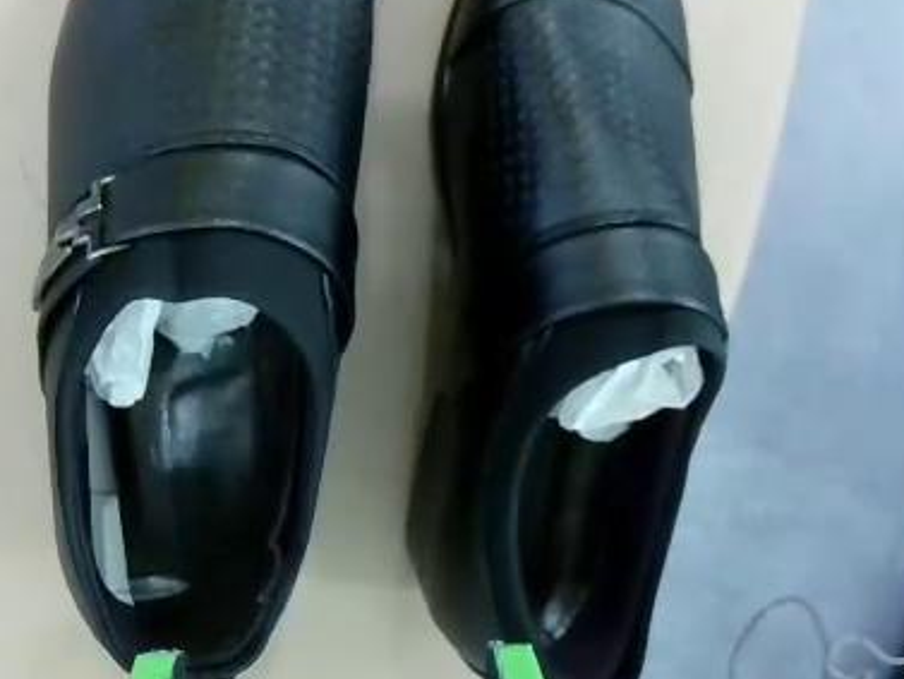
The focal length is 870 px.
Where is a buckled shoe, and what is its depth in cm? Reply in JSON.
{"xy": [197, 217], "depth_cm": 18.0}
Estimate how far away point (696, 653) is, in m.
1.51
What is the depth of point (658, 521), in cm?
24.5
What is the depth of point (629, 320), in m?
0.20
